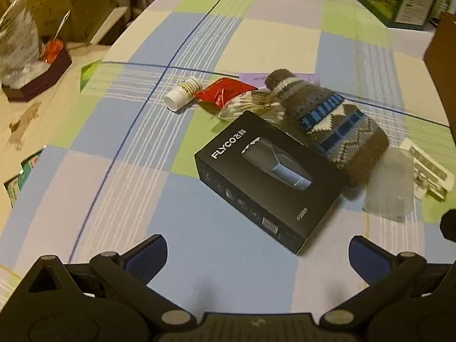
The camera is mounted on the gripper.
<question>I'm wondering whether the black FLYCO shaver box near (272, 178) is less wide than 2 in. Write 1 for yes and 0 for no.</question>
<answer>0</answer>
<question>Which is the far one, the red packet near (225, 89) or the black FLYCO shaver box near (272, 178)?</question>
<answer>The red packet</answer>
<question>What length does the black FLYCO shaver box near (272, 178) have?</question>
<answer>124 mm</answer>
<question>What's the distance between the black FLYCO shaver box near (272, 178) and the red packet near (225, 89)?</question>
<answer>140 mm</answer>
